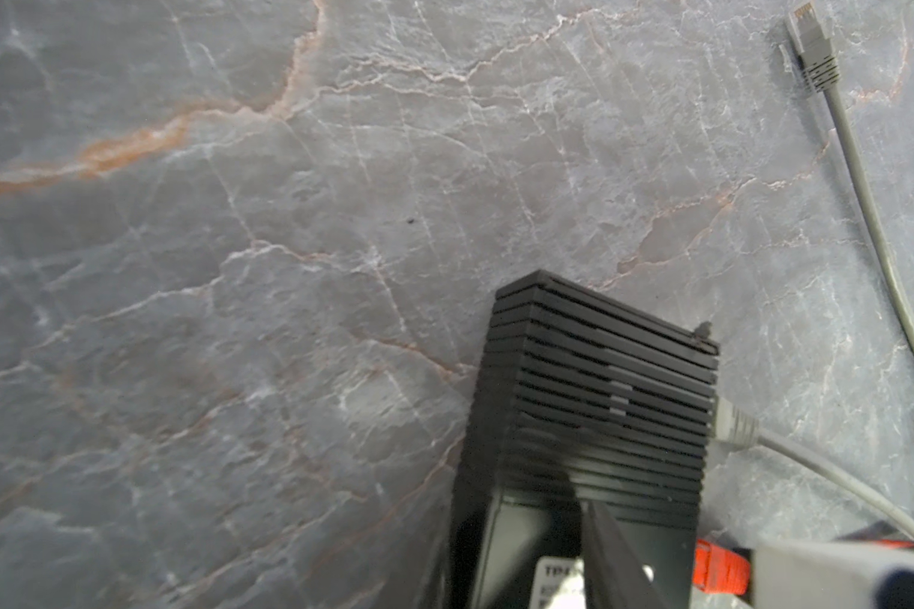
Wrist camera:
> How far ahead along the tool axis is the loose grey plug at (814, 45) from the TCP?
About 18.2 cm.
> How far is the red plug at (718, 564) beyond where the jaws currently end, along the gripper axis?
About 2.1 cm.
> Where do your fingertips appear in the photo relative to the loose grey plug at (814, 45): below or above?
Below.
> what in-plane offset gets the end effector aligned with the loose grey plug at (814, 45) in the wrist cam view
Right: 16.2 cm, then up: 10.4 cm.
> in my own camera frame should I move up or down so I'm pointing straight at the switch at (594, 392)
Up.
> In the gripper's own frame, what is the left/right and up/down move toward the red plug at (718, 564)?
Right: 7.0 cm, then down: 4.6 cm.
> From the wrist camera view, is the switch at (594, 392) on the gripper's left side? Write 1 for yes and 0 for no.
0
